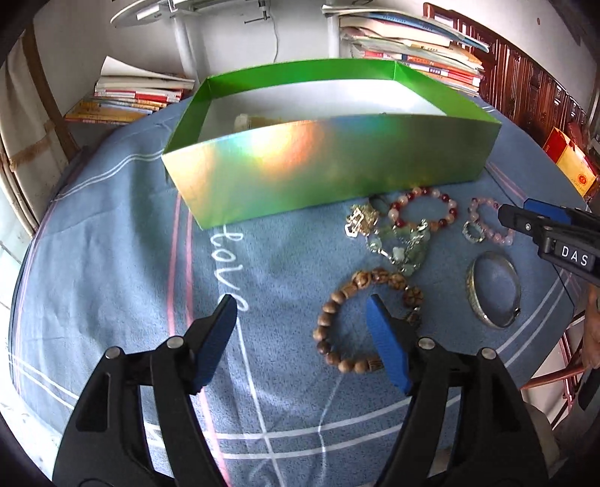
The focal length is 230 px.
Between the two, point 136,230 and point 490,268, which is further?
point 136,230

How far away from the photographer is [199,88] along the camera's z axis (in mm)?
195

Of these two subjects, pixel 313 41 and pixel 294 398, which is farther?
pixel 313 41

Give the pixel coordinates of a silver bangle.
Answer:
(493, 289)

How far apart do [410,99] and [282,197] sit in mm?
257

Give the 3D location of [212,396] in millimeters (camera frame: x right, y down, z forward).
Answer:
(-50, 90, 101)

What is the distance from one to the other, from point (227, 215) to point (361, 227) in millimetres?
97

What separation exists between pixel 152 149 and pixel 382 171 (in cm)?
31.1

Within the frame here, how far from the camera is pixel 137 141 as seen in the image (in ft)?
0.98

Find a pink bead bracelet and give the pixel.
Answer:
[491, 221]

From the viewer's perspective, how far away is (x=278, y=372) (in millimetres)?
112

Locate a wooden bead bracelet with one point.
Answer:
(360, 322)

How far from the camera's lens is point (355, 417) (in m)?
0.09

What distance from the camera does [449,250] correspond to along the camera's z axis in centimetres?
14.7

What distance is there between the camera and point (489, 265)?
0.440ft

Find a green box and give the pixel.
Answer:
(330, 165)

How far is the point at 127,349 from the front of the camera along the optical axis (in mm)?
115

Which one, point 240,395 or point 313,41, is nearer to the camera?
point 240,395

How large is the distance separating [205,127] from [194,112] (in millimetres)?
32

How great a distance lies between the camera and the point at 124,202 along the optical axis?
20.2cm

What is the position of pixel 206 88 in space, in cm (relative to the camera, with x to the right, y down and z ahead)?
(-11.5, -18.3, 22.4)
